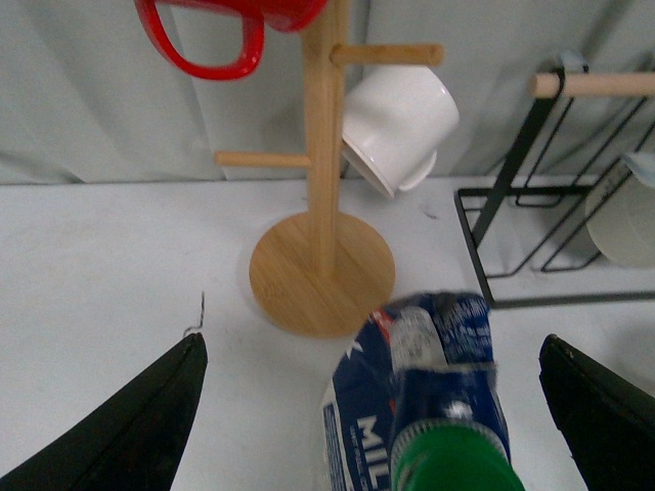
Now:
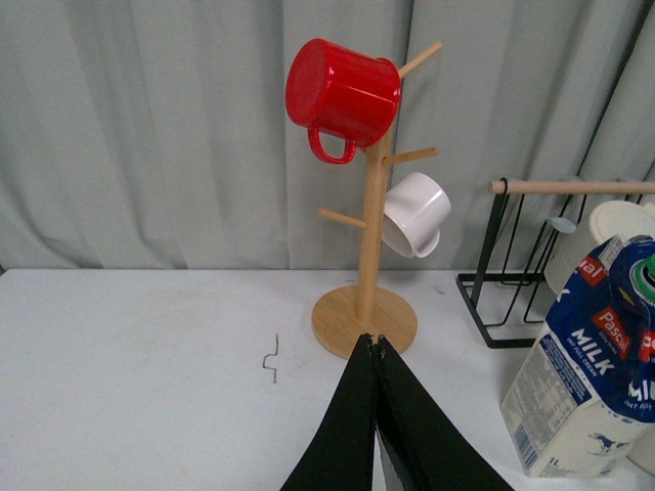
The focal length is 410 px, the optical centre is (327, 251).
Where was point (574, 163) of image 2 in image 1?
out of view
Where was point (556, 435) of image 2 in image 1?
out of view
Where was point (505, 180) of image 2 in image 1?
[560, 72]
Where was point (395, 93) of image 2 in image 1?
out of view
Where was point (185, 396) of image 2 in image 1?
[74, 401]
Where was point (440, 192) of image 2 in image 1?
[440, 94]
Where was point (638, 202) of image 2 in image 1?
out of view
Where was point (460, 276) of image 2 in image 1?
[460, 192]
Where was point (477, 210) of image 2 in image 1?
[498, 101]
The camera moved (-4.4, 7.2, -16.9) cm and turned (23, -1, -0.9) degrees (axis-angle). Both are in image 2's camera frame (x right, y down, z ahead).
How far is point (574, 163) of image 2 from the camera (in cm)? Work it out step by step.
In image 1: out of view, so can't triangulate
Estimated depth: about 49.1 cm
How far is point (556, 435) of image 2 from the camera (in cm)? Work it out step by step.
In image 1: out of view, so can't triangulate
Estimated depth: about 30.7 cm
